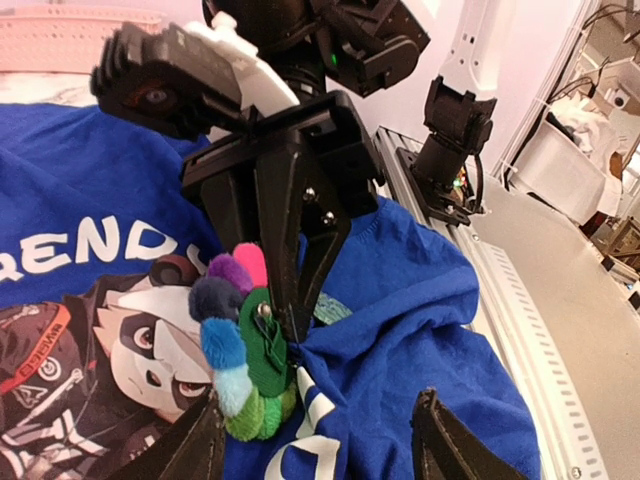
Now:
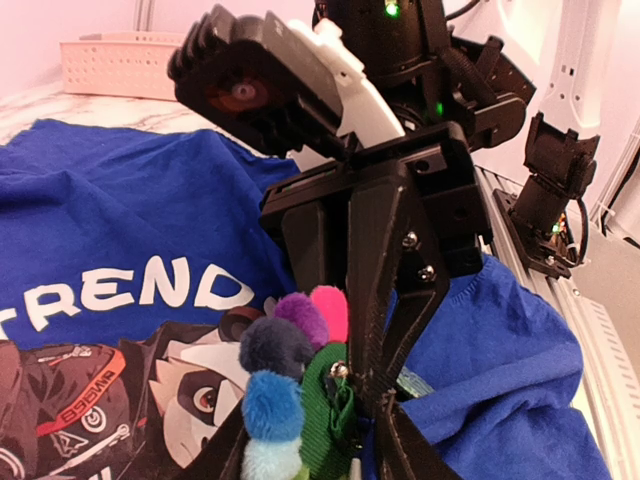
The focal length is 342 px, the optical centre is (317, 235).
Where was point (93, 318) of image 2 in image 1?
[35, 280]
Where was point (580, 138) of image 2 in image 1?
[477, 99]
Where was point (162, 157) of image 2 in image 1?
[82, 129]
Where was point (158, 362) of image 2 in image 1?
[99, 310]
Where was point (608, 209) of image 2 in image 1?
[510, 166]
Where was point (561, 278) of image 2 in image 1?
[461, 225]
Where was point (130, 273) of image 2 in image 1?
[64, 236]
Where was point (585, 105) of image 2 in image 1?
[483, 70]
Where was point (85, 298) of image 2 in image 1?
[26, 263]
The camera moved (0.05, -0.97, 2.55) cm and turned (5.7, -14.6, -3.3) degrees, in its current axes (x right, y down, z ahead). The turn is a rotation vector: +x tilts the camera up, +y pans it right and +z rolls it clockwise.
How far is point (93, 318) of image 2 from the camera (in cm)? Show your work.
Match in image 1: (35, 280)
Lens distortion: too large to triangulate
Estimated depth ≈ 13.8 cm
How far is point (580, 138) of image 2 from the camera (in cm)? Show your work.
Match in image 1: (477, 99)
Lens distortion: too large to triangulate
Estimated depth ≈ 27.4 cm
